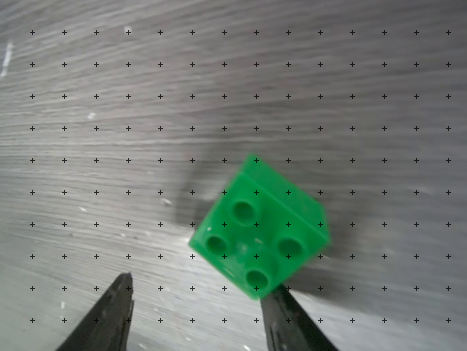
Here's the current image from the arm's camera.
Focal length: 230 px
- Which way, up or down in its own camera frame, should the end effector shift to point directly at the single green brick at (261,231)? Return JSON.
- {"value": "up"}
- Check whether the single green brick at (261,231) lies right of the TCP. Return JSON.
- {"value": true}
